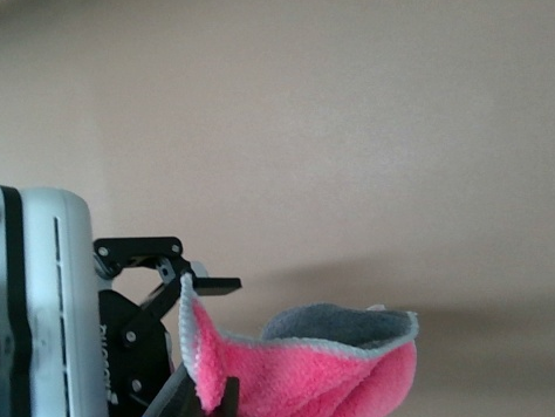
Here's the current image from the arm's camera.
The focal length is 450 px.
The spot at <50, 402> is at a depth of 14.3 cm.
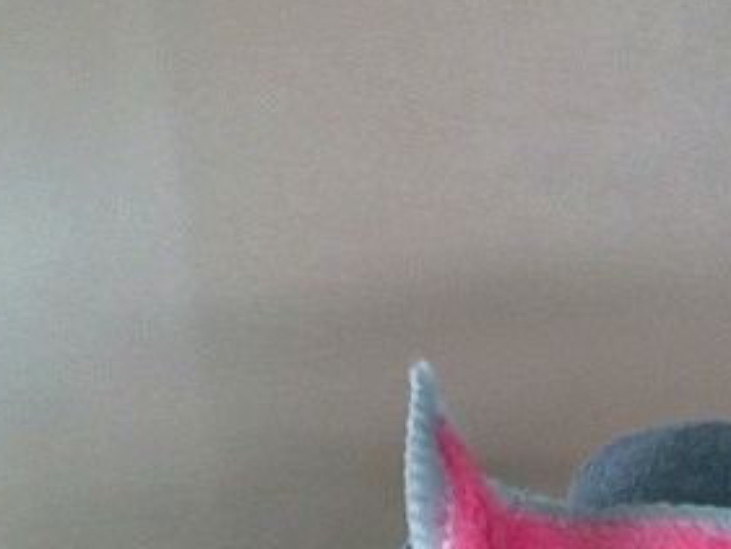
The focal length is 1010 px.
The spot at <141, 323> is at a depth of 62.1 cm.
